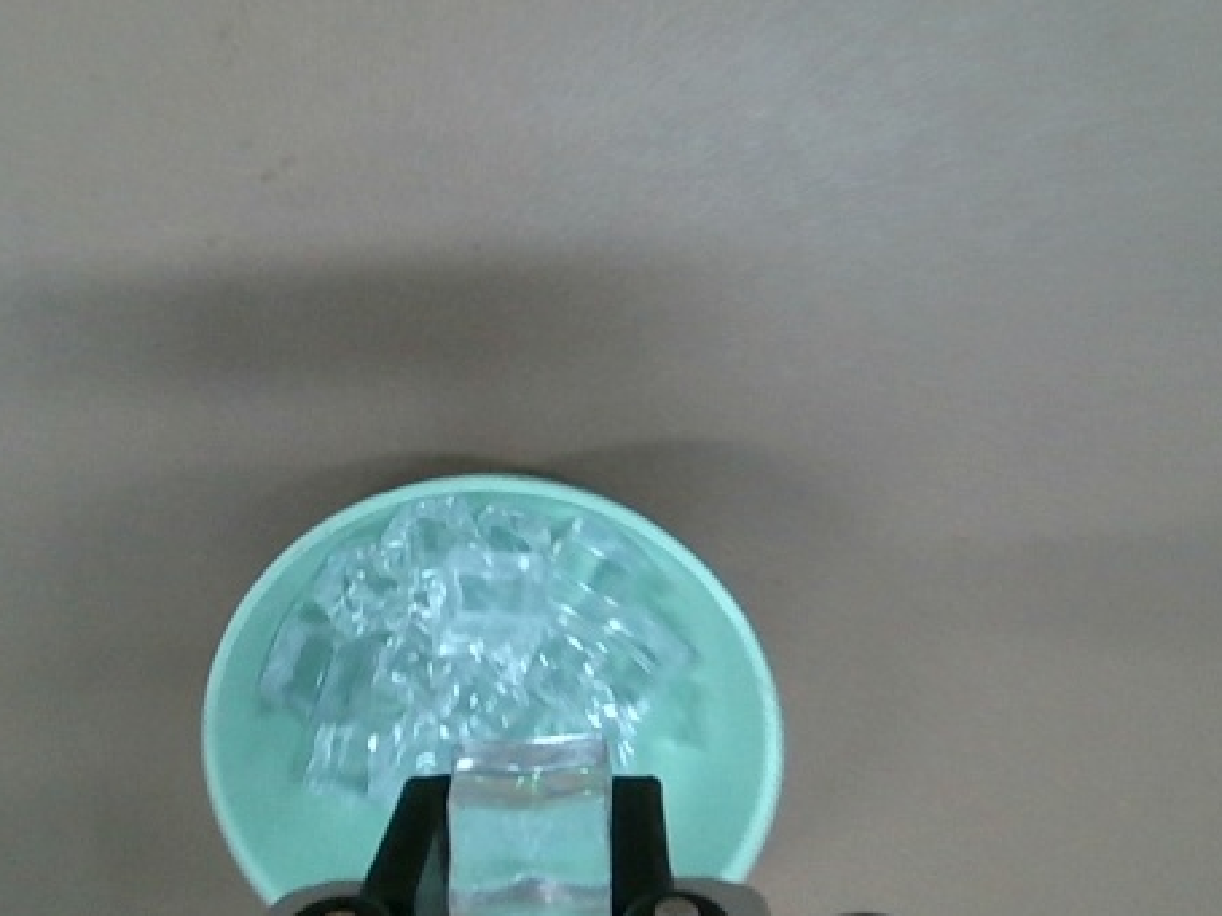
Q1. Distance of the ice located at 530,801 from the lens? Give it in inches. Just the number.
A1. 5.8

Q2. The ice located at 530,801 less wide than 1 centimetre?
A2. Nope.

